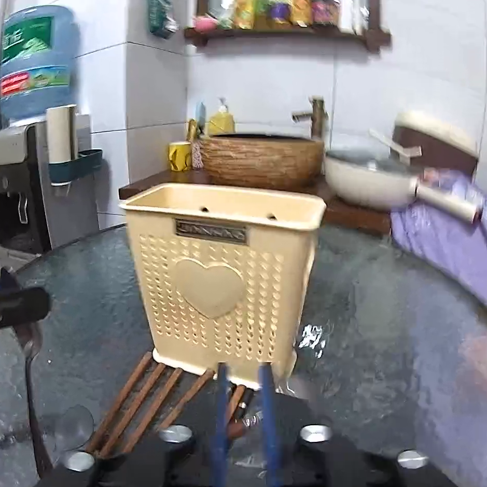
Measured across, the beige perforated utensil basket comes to 14 cm.
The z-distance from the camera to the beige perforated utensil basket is 22 cm.
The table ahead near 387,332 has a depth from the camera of 35 cm.
